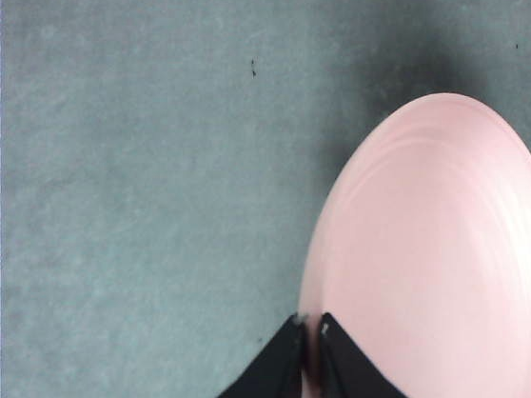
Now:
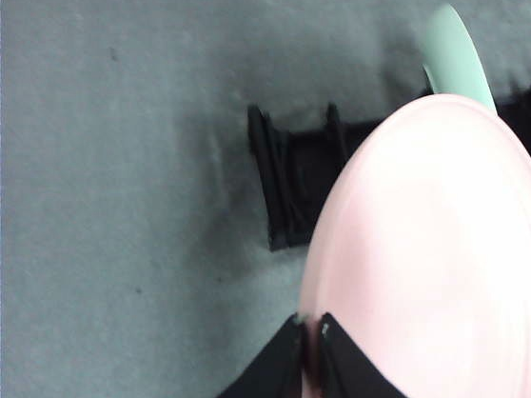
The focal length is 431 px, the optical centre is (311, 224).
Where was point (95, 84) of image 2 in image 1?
[233, 103]
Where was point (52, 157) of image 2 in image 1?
[187, 184]
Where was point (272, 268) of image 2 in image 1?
hidden
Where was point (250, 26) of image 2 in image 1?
[411, 30]
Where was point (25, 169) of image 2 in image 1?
[160, 195]
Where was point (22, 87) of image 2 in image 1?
[161, 103]
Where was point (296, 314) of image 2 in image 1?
on the gripper
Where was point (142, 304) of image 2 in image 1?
hidden
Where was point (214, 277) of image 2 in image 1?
hidden
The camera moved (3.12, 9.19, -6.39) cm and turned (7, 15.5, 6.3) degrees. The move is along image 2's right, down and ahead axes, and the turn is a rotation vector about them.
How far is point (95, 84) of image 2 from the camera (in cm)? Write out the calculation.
Match in image 1: (233, 103)
Lens distortion: small
Without the rotation = (233, 103) rotated by (-7, -15.5, -6.3) degrees = (96, 166)
Shift in y = 166 − 84 = 82 px
Pixels from centre = 166 − 224 = -58 px
Depth = (focal length × move down − pixels from centre × move ahead) / shift = (431 × 9.19 − (-58) × (-6.39)) / 82 = (3960.89 − 370.62) / 82 = 3590.27 / 82 = 43.8 cm
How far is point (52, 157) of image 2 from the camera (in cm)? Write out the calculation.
Match in image 1: (187, 184)
Lens distortion: small
Without the rotation = (187, 184) rotated by (-7, -15.5, -6.3) degrees = (46, 258)
Shift in y = 258 − 157 = 101 px
Pixels from centre = 258 − 224 = 34 px
Depth = (focal length × move down − pixels from centre × move ahead) / shift = (431 × 9.19 − 34 × (-6.39)) / 101 = (3960.89 − (-217.26)) / 101 = 4178.15 / 101 = 41.4 cm
